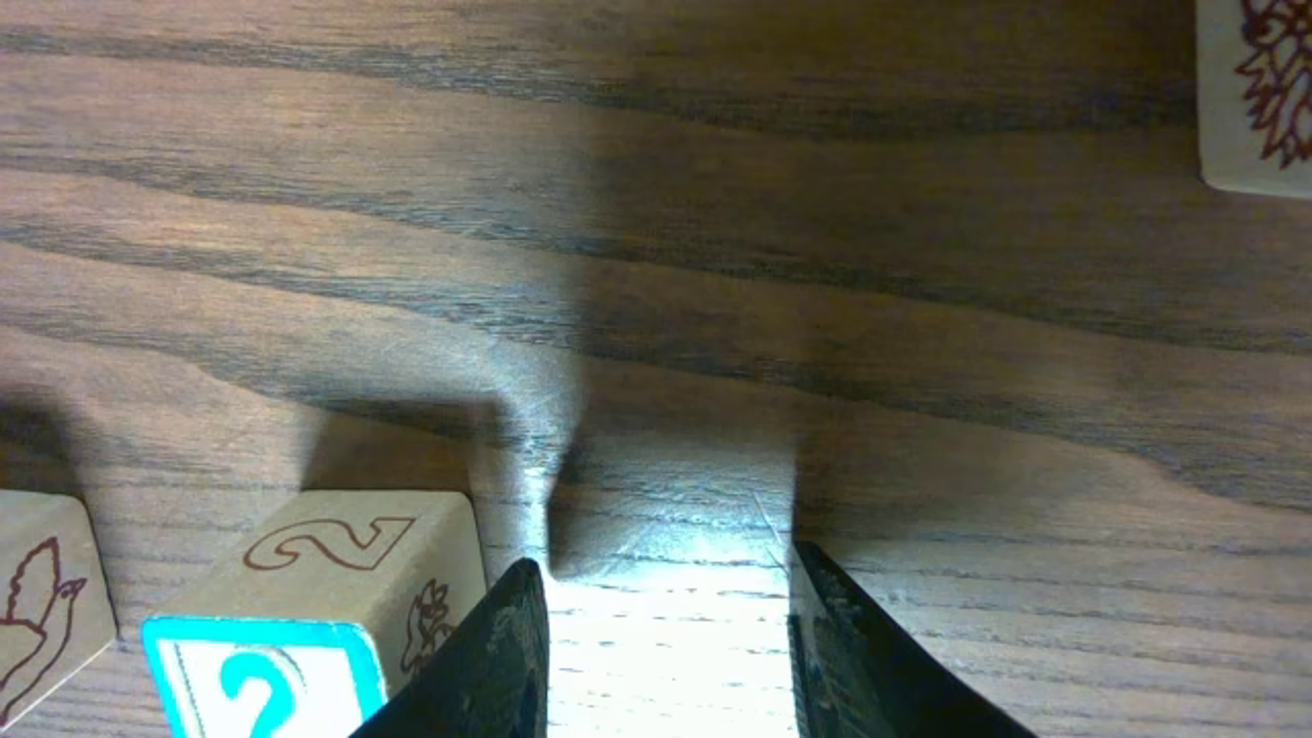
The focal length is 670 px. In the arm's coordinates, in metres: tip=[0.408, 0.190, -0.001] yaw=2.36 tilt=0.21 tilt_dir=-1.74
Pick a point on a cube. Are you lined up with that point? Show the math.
Cube: pixel (1255, 31)
Going straight down, the gripper lands at: (653, 584)
Error right in the picture ≈ 0.059 m
Error up in the picture ≈ 0.073 m
Picture right, in the arm's axes = (cos(yaw), sin(yaw)) = (cos(2.36), sin(2.36)) = (-0.710, 0.704)
Picture up, in the arm's axes = (-sin(yaw), cos(yaw)) = (-0.704, -0.710)
Move = error right · picture right + error up · picture up = 0.059 · (-0.710, 0.704) + 0.073 · (-0.704, -0.710) = (-0.093, -0.010) m
Goal = tip + move = (0.408, 0.190) + (-0.093, -0.010) = (0.315, 0.180) m
Distance to move = √((-0.093)² + (-0.010)²) = 0.094 m
Lined up (within 0.02 m)? 0.094 ≥ 0.02, so no
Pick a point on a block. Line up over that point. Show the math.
Block: pixel (56, 616)
Going straight down, the gripper lands at: (653, 584)
Error right in the picture ≈ -0.096 m
Error up in the picture ≈ -0.008 m
Picture right, in the arm's axes = (cos(yaw), sin(yaw)) = (cos(2.36), sin(2.36)) = (-0.710, 0.704)
Picture up, in the arm's axes = (-sin(yaw), cos(yaw)) = (-0.704, -0.710)
Move = error right · picture right + error up · picture up = -0.096 · (-0.710, 0.704) + (-0.008) · (-0.704, -0.710) = (0.074, -0.062) m
Goal = tip + move = (0.408, 0.190) + (0.074, -0.062) = (0.482, 0.128) m
Distance to move = √(0.074² + (-0.062)²) = 0.097 m
Already lined up (within 0.02 m)? 0.097 ≥ 0.02, so no
